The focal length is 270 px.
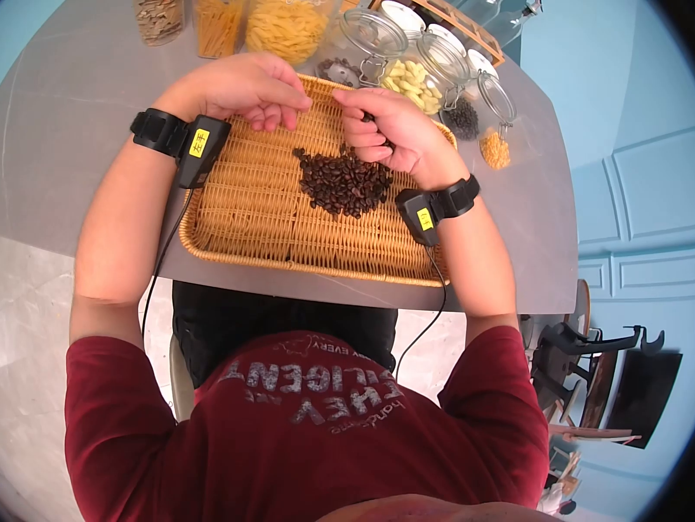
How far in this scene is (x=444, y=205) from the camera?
283 mm

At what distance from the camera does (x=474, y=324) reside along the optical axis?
1.154 ft

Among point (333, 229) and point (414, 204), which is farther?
point (333, 229)

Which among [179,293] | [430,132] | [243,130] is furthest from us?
[179,293]

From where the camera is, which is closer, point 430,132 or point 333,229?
point 430,132

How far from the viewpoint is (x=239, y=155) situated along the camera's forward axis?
0.945 feet

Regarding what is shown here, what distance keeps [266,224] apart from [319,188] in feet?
0.26

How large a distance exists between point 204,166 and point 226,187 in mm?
79

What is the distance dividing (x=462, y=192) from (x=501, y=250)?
9.5 cm

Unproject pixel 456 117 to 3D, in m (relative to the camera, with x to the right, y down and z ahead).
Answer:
(0.204, -0.256, 0.405)

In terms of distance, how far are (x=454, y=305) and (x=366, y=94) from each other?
1.108ft

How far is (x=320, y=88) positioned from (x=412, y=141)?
15.5 centimetres

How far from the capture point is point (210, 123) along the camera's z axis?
7.23 inches

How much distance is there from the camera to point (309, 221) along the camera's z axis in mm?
321

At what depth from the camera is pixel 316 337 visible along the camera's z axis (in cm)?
40.7

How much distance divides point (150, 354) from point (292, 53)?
3.762ft

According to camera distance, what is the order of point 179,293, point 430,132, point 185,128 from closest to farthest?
point 185,128, point 430,132, point 179,293

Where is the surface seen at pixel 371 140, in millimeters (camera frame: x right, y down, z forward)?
(28, -132, 272)

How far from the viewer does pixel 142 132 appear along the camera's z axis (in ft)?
0.52

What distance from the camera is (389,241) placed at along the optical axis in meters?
0.36

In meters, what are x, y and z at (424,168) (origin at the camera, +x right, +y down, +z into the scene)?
(0.085, -0.100, 0.270)

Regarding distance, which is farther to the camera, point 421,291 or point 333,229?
point 421,291

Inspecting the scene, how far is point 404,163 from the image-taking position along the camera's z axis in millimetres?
277
